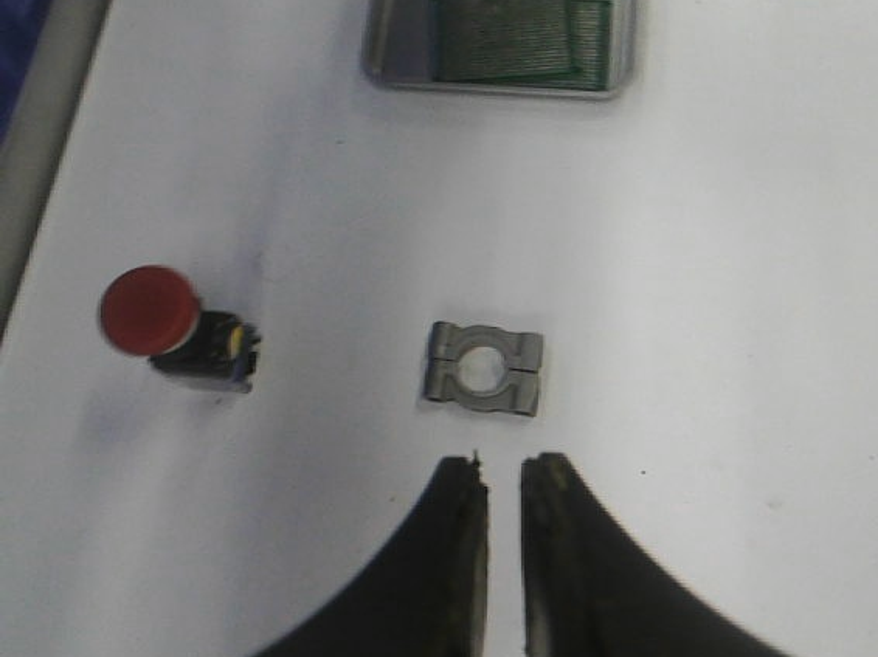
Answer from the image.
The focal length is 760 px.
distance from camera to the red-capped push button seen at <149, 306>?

Depth: 29.9 cm.

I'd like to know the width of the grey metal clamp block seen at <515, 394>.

Around 5.1 cm across.

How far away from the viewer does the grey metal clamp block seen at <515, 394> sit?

Looks like 34.2 cm.

